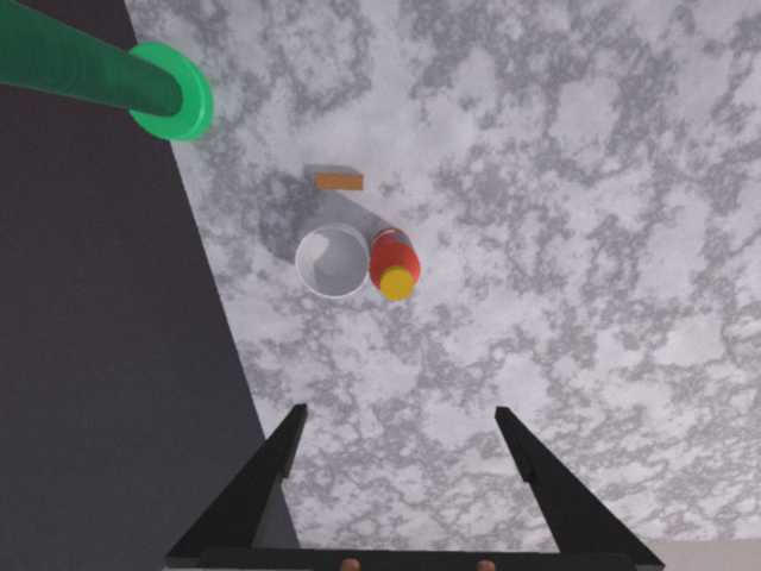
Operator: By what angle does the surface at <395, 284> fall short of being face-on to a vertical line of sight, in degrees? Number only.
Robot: 0
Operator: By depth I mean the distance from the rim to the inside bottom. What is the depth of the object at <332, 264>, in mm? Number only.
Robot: 55
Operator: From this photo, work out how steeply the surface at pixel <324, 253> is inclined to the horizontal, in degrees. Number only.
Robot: 0
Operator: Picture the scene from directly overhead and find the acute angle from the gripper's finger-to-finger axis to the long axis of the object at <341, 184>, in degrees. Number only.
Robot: 2
